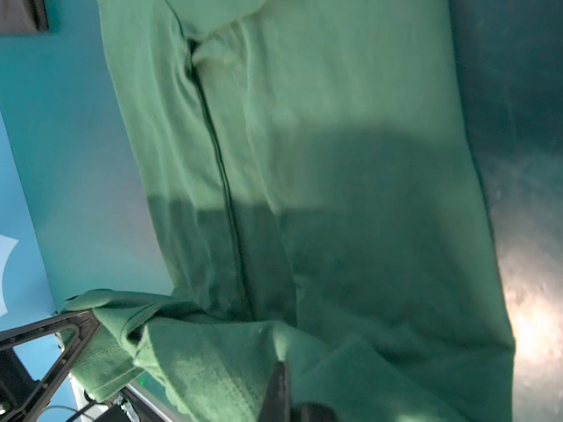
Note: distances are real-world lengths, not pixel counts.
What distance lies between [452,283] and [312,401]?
3.88 inches

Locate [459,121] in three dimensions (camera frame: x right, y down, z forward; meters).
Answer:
(0.076, -0.036, 0.127)

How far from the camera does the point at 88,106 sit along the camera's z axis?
0.313 meters

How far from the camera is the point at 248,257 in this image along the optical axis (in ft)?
0.699

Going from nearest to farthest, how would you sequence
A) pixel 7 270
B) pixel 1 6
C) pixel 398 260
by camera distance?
pixel 398 260
pixel 1 6
pixel 7 270

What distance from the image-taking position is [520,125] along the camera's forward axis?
4.71 inches

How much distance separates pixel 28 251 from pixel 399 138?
26.90 inches

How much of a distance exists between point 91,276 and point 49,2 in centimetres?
31.6

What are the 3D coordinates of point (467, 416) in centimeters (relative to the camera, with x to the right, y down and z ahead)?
(8.0, 8.3, 12.9)

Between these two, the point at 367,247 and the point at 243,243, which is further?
the point at 243,243

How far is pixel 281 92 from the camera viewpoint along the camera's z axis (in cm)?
16.0

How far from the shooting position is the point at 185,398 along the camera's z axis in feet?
0.429

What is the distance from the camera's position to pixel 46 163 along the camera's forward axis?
1.392ft

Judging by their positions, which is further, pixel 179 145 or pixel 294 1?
pixel 179 145

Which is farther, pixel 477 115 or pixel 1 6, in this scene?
pixel 1 6

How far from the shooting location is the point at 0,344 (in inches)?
7.38

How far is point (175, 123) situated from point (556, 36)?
0.202 metres

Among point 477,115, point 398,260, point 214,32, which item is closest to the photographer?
point 477,115

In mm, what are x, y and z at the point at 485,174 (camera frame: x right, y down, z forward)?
(89, -15, 130)

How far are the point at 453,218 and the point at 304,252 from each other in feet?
0.261

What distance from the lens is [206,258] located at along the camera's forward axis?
228mm

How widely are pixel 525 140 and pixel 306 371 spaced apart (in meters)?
0.122

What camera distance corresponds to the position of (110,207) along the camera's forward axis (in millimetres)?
341
